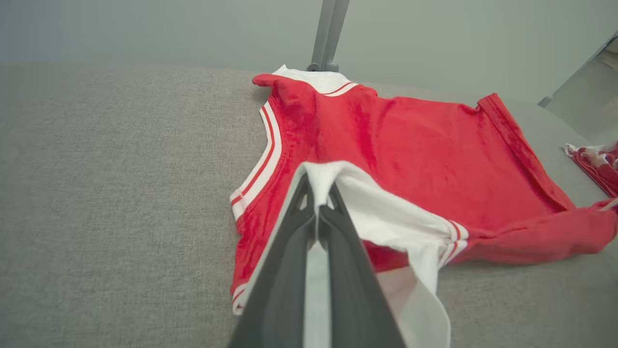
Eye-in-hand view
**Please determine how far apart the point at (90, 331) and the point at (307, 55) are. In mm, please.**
667 millimetres

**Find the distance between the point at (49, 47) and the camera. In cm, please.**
Depth: 51.2 centimetres.

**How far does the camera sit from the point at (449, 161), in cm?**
Roughly 28.0 centimetres from the viewpoint.

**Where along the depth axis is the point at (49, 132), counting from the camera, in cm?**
Its depth is about 21.5 centimetres.

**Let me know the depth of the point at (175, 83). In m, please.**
Roughly 0.297 metres.

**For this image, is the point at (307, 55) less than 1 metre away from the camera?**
Yes.

